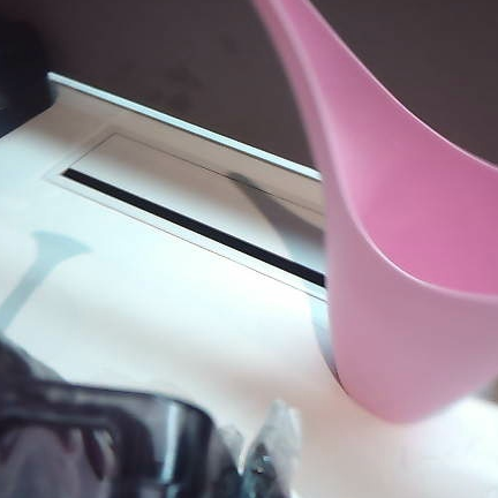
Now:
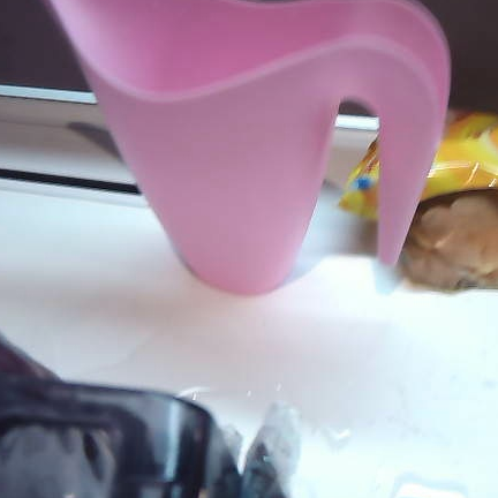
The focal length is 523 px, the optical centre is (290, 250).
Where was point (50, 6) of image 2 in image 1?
[325, 159]
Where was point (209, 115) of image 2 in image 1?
[461, 316]
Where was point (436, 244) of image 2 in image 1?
out of view
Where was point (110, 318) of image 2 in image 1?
[254, 408]
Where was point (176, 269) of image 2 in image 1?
[320, 369]
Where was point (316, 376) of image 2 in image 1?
out of view
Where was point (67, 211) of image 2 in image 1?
[220, 273]
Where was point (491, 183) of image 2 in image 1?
out of view
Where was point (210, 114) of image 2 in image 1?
[463, 316]
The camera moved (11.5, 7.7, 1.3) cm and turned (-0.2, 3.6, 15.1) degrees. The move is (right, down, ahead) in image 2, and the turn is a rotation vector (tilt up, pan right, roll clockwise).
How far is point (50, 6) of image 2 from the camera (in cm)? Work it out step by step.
Match in image 1: (325, 159)
Lens distortion: small
Corrected for the turn = (325, 159) rotated by (0.2, -3.6, -15.1) degrees = (267, 156)
Shift in x = 267 − 50 = 217 px
Pixels from centre = 267 − 290 = -23 px
Depth = (focal length × move right − pixels from centre × move ahead) ÷ shift = (523 × 11.5 − (-23) × 1.3) ÷ 217 = (6014.5 − (-29.9)) ÷ 217 = 6044.4 ÷ 217 = 27.9 cm
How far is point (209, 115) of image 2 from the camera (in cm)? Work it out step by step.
Match in image 1: (461, 316)
Lens distortion: small
Corrected for the turn = (461, 316) rotated by (0.2, -3.6, -15.1) degrees = (436, 271)
Shift in x = 436 − 209 = 227 px
Pixels from centre = 436 − 290 = 146 px
Depth = (focal length × move right − pixels from centre × move ahead) ÷ shift = (523 × 11.5 − 146 × 1.3) ÷ 227 = (6014.5 − 189.8) ÷ 227 = 5824.7 ÷ 227 = 25.7 cm
